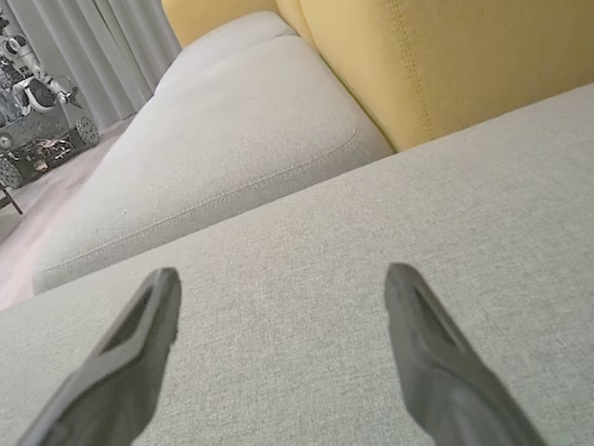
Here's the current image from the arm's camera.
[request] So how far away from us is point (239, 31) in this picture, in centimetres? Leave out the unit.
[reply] 219.6
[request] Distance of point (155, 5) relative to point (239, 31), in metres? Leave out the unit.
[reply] 1.676
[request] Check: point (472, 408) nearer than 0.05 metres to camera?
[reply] no
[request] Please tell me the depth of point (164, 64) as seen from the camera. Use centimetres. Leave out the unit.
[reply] 369.8
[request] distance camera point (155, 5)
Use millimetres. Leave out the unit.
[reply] 3530
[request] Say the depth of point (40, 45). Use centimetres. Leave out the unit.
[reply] 355.6
